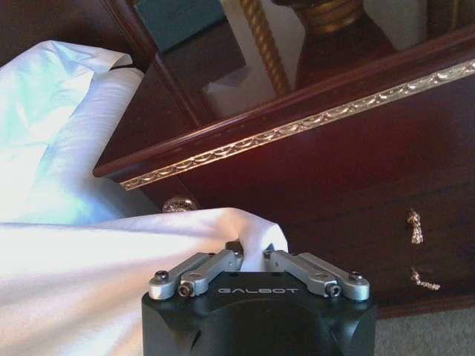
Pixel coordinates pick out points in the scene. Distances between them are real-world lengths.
Operator: How far is point (270, 177) located from point (452, 104)?
Robot: Approx. 8.2 in
Operator: What's the camera depth reading for point (365, 134)?
Robot: Approx. 12.9 in
Operator: the depth at point (452, 104)?
Robot: Approx. 11.8 in
Operator: Depth estimate for point (270, 177), please.
Robot: Approx. 14.6 in
